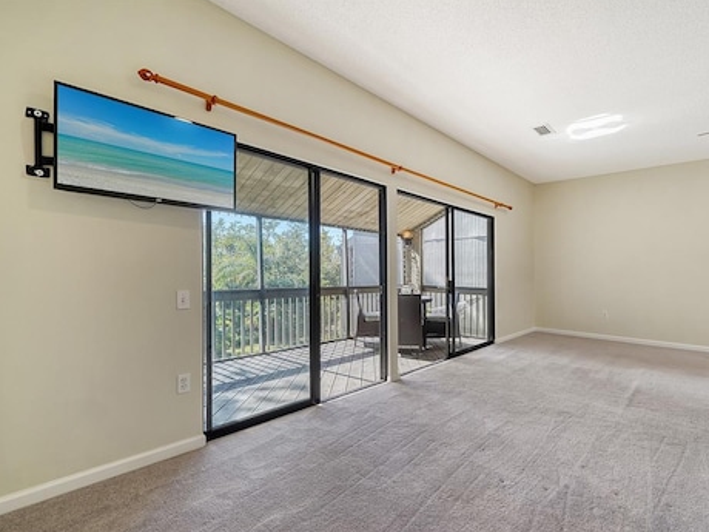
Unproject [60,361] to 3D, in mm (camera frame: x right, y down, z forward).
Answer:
(-1499, 494, 2059)

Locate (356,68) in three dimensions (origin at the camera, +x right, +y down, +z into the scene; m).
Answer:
(0.04, -1.70, 3.18)

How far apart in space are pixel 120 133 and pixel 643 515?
331 cm

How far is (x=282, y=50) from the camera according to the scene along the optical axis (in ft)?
9.68

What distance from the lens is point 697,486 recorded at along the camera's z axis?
1.83 metres

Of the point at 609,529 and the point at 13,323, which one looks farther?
the point at 13,323

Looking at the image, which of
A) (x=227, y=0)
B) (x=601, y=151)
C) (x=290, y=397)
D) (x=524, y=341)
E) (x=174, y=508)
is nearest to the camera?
(x=174, y=508)

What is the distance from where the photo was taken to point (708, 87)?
3060mm

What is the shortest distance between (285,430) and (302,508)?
3.03ft

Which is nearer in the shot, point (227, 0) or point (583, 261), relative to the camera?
point (227, 0)

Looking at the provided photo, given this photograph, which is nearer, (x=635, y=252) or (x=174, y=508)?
(x=174, y=508)

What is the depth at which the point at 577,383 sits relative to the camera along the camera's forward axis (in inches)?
143

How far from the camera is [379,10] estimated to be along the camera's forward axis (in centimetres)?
243

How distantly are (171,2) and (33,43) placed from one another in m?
0.83

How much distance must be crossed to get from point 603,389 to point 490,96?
3107 mm

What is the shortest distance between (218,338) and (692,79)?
177 inches

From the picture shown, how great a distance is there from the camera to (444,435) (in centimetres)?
257

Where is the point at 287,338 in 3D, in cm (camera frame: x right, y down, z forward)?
(-56, 63, 329)

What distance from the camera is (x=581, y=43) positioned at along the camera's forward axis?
2.61 m

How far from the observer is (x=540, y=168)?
19.1 ft

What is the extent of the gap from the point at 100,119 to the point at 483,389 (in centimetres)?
359

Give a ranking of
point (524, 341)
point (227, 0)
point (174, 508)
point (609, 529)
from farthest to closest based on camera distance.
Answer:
point (524, 341) > point (227, 0) > point (174, 508) > point (609, 529)

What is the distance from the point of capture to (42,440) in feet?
6.58
